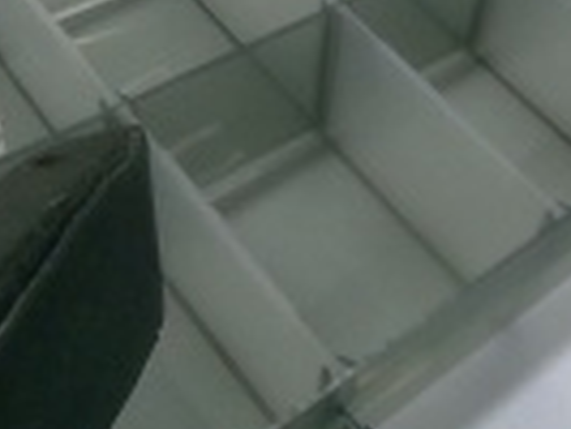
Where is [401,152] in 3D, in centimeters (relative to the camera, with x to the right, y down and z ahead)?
(2.4, -1.3, 19.1)

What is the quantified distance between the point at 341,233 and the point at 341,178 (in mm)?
14

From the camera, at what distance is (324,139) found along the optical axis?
215 mm

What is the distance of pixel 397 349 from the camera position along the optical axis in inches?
5.59

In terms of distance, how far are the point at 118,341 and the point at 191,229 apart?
0.256ft

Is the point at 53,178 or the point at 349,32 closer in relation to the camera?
the point at 53,178

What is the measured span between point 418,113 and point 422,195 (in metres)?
0.021

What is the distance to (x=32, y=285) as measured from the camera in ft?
0.238

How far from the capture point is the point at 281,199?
0.679ft

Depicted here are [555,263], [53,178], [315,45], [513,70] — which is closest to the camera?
[53,178]

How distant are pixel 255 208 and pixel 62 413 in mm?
130

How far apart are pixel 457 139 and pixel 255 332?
50 mm

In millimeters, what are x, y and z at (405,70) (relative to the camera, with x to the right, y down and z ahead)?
(23, -27, 175)

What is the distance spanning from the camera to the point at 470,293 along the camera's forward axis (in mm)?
146

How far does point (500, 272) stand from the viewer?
150mm

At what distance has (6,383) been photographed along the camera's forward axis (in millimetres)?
69

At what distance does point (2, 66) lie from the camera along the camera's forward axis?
0.224 m

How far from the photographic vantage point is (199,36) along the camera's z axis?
232mm

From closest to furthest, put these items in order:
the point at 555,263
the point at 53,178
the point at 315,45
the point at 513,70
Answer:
1. the point at 53,178
2. the point at 555,263
3. the point at 315,45
4. the point at 513,70

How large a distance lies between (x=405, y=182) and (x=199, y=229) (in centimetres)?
5.4

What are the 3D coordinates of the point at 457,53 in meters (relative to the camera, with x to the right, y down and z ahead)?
(0.044, -0.041, 0.232)

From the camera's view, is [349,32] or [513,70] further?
[513,70]

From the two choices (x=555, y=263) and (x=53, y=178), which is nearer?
(x=53, y=178)
